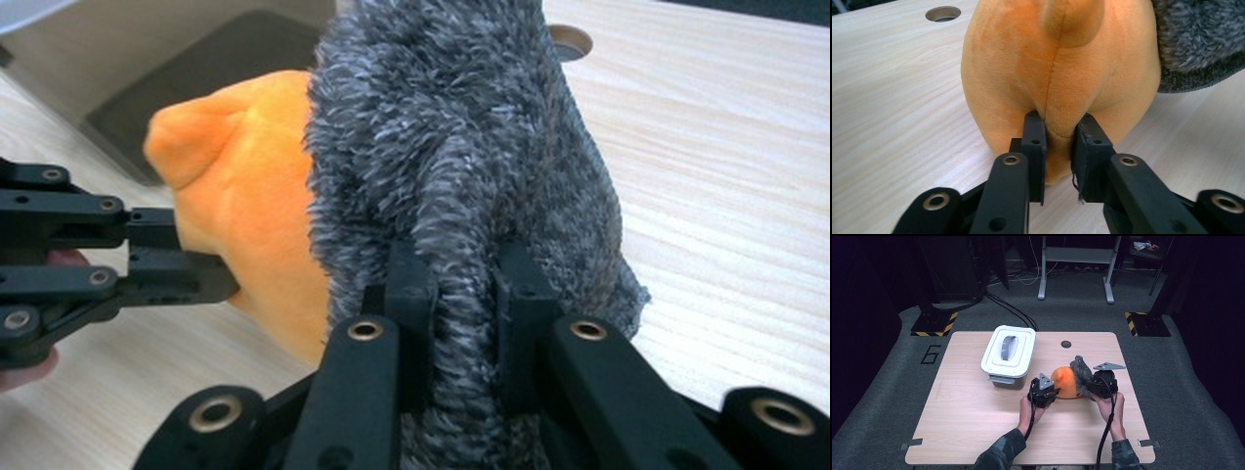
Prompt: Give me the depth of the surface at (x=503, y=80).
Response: 3.5 inches

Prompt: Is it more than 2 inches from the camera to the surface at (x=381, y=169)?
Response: Yes

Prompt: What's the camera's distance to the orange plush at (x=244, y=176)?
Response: 5.3 inches

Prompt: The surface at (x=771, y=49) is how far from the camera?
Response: 12.3 inches

